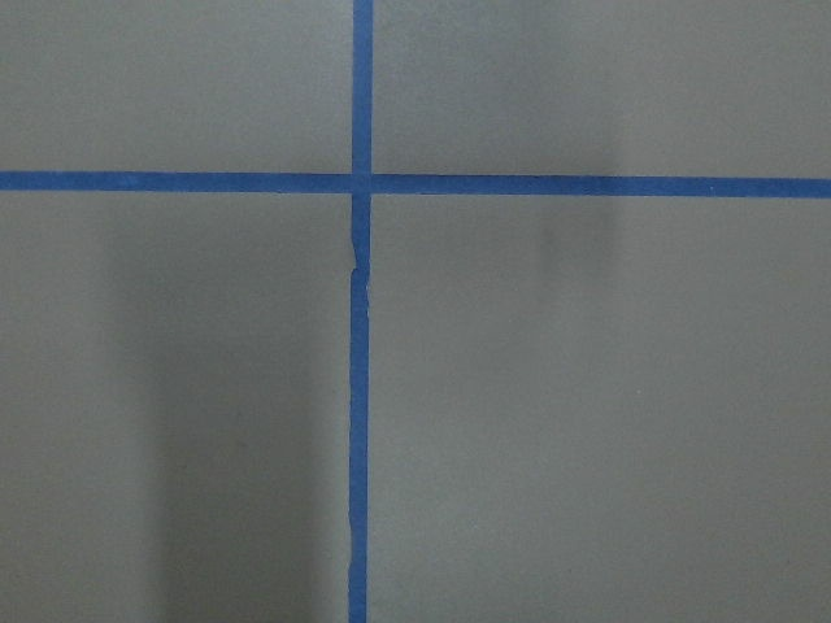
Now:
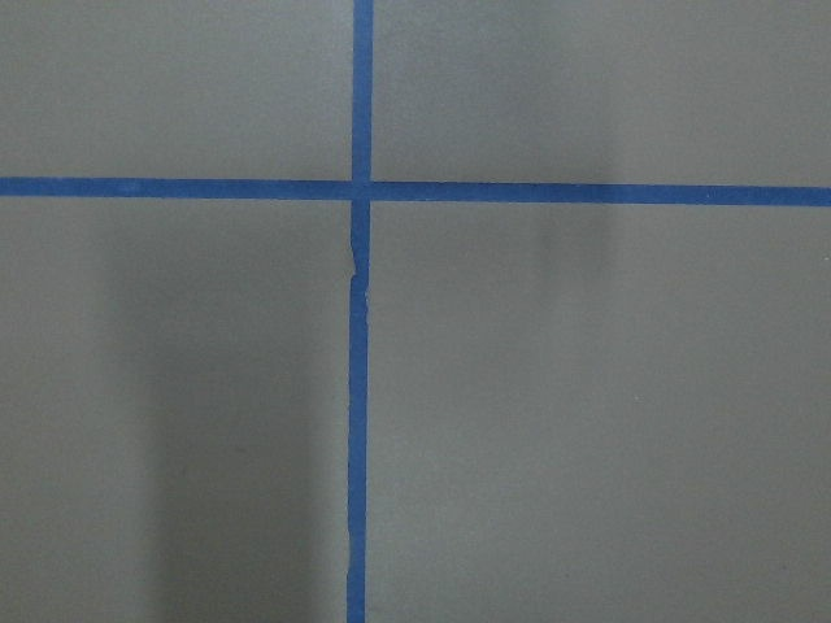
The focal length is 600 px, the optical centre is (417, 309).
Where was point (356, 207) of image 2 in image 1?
[357, 200]
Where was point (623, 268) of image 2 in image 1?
[626, 261]
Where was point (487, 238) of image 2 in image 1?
[489, 231]
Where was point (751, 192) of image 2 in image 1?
[755, 184]
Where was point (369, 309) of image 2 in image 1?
[370, 303]
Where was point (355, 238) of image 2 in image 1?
[355, 231]
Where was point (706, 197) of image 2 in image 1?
[711, 189]
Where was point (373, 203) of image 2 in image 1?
[373, 196]
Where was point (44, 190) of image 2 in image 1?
[43, 184]
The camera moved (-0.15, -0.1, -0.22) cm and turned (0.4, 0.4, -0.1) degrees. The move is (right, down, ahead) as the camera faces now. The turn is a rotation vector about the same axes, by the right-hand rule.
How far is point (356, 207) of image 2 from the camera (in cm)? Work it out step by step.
In image 1: (357, 200)
Lens distortion: small
Corrected for the turn = (357, 200) rotated by (-0.4, -0.4, 0.1) degrees = (353, 204)
Disparity in x = 353 − 356 = -3 px, too small to triangulate
Depth by eye ≈ 31.3 cm
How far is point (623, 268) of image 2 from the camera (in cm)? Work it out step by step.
In image 1: (626, 261)
Lens distortion: small
Corrected for the turn = (626, 261) rotated by (-0.4, -0.4, 0.1) degrees = (621, 266)
Disparity in x = 621 − 623 = -2 px, too small to triangulate
Depth by eye ≈ 31.6 cm
